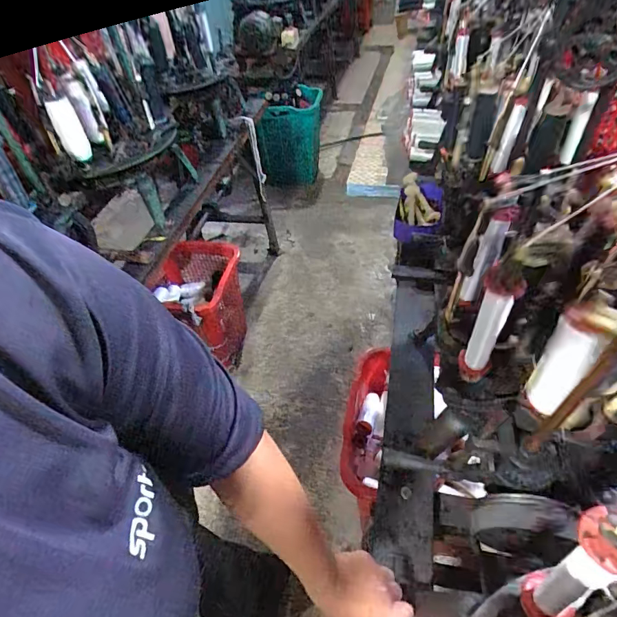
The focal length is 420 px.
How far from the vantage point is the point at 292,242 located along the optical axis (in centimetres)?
209.5

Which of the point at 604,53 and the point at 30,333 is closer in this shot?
the point at 30,333

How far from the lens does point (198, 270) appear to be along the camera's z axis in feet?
5.189

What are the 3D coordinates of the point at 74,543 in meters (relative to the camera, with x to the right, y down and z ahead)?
(-0.116, 0.116, 0.209)

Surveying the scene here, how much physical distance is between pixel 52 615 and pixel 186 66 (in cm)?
139.5

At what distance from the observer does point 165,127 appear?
3.382 feet

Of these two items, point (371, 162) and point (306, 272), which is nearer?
point (306, 272)

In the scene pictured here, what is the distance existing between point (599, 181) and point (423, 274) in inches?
21.14

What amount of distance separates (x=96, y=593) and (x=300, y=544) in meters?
0.278

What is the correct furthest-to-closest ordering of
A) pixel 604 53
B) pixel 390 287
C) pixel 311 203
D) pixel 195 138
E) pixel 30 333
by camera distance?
pixel 311 203
pixel 390 287
pixel 195 138
pixel 604 53
pixel 30 333

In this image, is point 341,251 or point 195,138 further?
point 341,251

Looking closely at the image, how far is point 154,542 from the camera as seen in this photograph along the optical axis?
250 millimetres

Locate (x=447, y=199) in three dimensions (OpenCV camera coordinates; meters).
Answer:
(0.329, -0.259, 1.002)

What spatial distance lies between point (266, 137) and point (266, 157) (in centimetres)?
13.1

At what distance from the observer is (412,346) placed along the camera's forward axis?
0.879m

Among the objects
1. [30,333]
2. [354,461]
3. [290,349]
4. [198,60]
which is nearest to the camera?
[30,333]

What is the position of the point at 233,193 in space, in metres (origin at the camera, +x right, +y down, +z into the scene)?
(-0.333, -0.514, 1.884)

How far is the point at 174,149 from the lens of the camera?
1201mm

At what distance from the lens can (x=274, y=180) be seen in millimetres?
2325

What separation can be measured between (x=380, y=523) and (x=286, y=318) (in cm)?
122.2

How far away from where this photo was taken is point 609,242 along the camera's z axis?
51.4cm

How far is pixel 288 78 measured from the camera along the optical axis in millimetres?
2018

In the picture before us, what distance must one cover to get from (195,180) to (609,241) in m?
1.056
